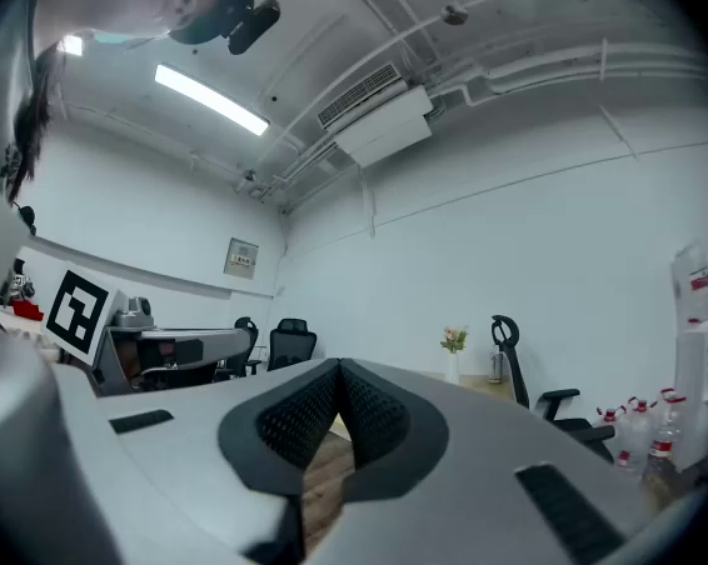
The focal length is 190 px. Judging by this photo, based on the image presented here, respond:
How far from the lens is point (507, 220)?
1.18m

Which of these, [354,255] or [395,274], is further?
[354,255]

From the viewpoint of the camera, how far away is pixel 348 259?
2.14 m

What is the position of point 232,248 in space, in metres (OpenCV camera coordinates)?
(-1.788, -0.487, 2.425)

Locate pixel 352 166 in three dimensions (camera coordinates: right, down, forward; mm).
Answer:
(-12, -1463, 2136)

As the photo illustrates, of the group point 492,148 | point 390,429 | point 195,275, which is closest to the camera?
point 390,429

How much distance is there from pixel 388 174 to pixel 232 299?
268.6cm

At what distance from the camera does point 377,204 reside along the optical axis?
2.05 m

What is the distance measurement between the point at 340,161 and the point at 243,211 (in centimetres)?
170.6

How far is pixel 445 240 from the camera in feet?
4.84

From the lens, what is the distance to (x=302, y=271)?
2656mm

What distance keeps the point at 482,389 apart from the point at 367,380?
118.0 centimetres

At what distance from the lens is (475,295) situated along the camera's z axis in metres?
1.27

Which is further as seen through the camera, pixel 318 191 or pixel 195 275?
pixel 318 191

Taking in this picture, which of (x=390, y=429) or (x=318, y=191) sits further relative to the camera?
(x=318, y=191)

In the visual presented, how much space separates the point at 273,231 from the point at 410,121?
2.59 metres

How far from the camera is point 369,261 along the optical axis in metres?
1.94

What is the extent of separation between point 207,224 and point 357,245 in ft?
6.99

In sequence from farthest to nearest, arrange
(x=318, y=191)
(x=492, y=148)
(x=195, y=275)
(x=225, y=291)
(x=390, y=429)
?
(x=318, y=191) → (x=225, y=291) → (x=195, y=275) → (x=492, y=148) → (x=390, y=429)

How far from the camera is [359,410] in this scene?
8.7cm

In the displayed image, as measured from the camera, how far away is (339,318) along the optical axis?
2.06m

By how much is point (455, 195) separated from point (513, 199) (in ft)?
1.58

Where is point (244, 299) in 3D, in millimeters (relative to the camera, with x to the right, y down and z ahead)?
(-1620, 270, 2552)
